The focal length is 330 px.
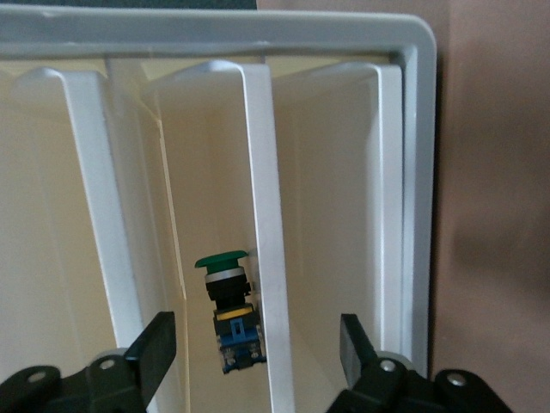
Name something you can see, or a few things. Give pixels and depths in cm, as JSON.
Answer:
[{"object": "button", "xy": [229, 310], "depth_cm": 23.0}]

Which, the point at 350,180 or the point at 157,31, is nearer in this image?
the point at 157,31

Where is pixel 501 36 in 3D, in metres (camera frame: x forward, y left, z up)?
(0.129, -0.088, 0.068)

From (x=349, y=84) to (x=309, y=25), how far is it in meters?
0.061

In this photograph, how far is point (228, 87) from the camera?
0.168 m

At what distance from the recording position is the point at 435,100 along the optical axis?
0.162 m

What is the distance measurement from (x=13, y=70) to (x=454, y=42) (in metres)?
0.185

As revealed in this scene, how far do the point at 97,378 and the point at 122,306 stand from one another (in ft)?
0.139

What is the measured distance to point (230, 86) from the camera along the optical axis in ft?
0.540

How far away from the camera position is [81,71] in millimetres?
124

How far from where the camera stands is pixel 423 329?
0.183 m

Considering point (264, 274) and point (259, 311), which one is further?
point (259, 311)

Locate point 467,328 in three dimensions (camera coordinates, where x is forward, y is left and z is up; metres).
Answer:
(0.161, -0.092, -0.057)

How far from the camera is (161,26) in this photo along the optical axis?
122 mm

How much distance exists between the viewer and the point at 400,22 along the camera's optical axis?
148mm

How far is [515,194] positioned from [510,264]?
29mm

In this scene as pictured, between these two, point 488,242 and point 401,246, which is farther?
point 401,246

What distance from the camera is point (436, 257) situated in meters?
0.178
